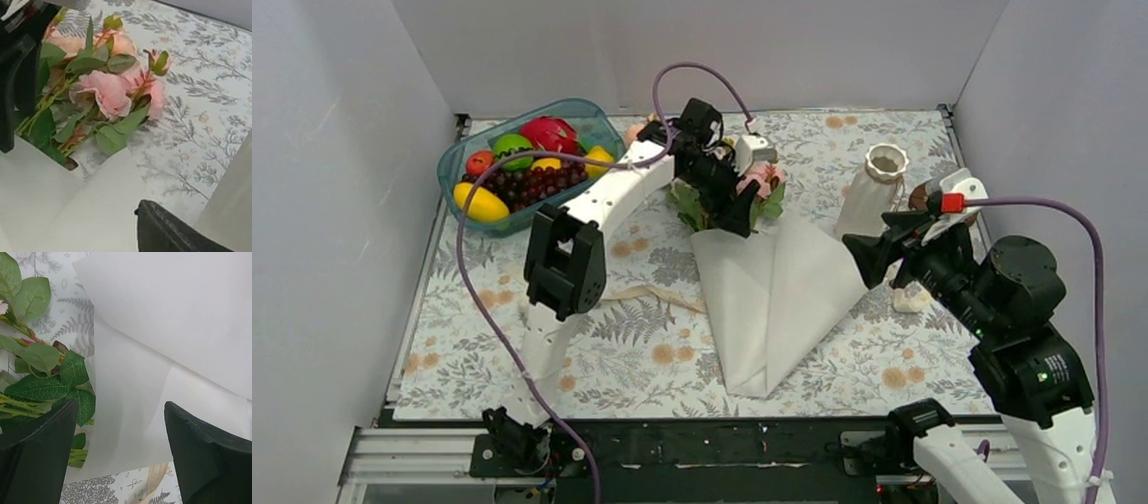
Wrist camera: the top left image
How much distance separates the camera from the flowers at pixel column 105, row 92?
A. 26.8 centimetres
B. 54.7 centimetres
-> B. 54.7 centimetres
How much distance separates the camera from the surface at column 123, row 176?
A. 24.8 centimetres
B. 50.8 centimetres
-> B. 50.8 centimetres
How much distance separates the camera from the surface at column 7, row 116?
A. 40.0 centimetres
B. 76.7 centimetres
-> A. 40.0 centimetres
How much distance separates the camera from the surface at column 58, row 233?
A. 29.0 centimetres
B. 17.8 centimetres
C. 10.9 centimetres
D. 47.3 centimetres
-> D. 47.3 centimetres
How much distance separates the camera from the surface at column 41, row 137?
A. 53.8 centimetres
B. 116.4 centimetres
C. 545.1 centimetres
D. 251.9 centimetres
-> A. 53.8 centimetres
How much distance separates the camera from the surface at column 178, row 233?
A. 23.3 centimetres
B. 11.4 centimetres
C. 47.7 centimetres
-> B. 11.4 centimetres
